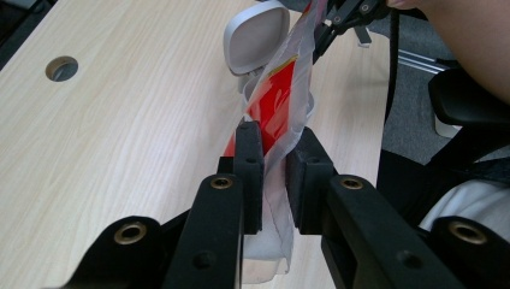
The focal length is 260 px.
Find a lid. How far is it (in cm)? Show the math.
Location: (256, 36)
Edges: (223, 53), (289, 20)
Size in pixels = √((289 − 223)² + (53 − 20)²) = 74 px
Real size ≈ 7.9 cm
Depth = focal length × real size ÷ size in pixels = 260 × 7.9 ÷ 74 = 27.8 cm
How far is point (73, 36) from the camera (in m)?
0.437
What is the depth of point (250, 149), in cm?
9.3
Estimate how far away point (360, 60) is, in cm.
45.4
